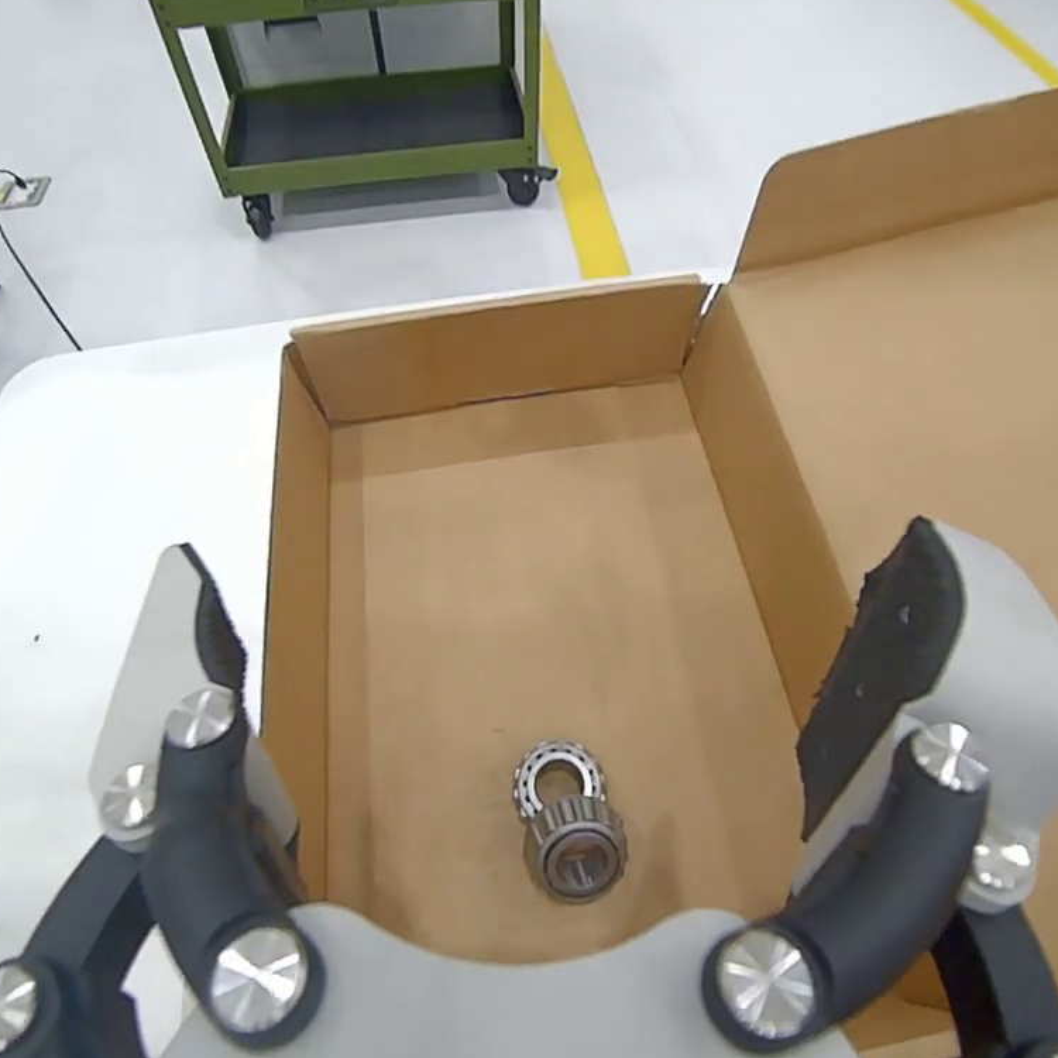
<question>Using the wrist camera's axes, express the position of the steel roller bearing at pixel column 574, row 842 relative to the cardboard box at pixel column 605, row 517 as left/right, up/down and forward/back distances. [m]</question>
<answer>0.019 meters to the left / 0.116 meters down / 0.093 meters back</answer>
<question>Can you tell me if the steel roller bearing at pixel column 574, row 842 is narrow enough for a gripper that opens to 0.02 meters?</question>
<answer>No</answer>
